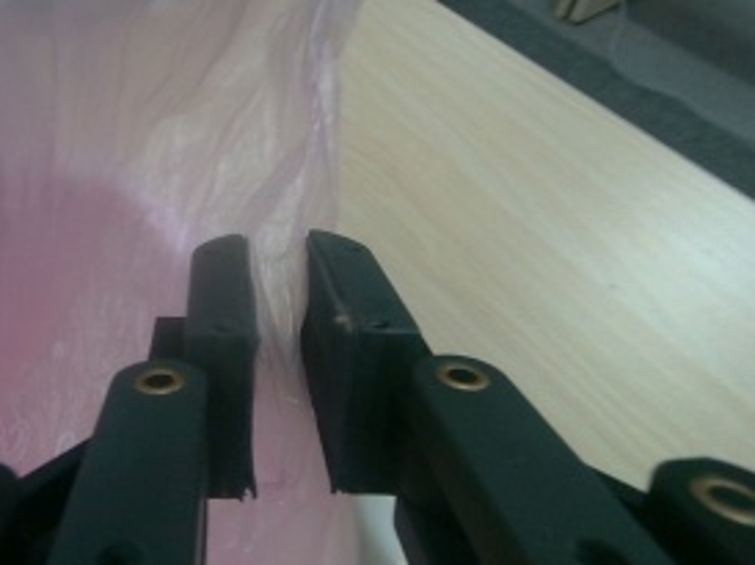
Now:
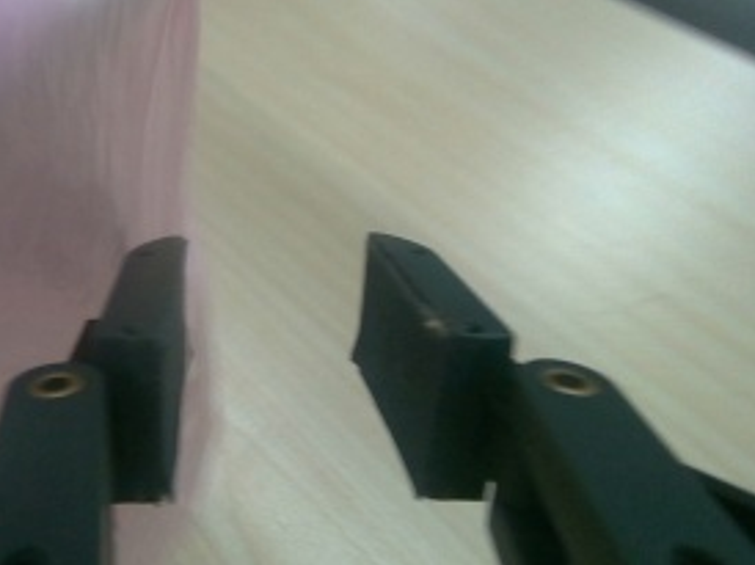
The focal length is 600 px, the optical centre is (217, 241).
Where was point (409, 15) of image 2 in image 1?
[518, 203]
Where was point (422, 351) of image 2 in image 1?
on the gripper
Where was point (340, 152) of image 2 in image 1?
hidden
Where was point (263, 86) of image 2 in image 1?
hidden
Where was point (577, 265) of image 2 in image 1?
hidden
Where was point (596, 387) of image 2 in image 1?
on the gripper
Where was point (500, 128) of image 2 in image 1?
[603, 352]
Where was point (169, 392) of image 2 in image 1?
on the gripper
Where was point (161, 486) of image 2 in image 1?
on the gripper
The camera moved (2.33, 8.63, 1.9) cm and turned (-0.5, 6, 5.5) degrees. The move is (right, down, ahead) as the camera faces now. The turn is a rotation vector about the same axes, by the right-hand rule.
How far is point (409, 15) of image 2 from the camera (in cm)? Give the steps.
Same point in image 1: (518, 203)
Lens distortion: small
Without the rotation = (518, 203) rotated by (0.5, -6, -5.5) degrees = (438, 175)
Shift in y = 175 − 15 = 160 px
Pixels from centre = 175 − 241 = -66 px
Depth = (focal length × move down − pixels from centre × move ahead) ÷ shift = (600 × 8.63 − (-66) × 1.9) ÷ 160 = (5178 − (-125.4)) ÷ 160 = 5303.4 ÷ 160 = 33.1 cm
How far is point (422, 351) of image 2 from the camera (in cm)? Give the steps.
Same point in image 1: it moves with the camera, so can't triangulate
Depth ≈ 8.0 cm
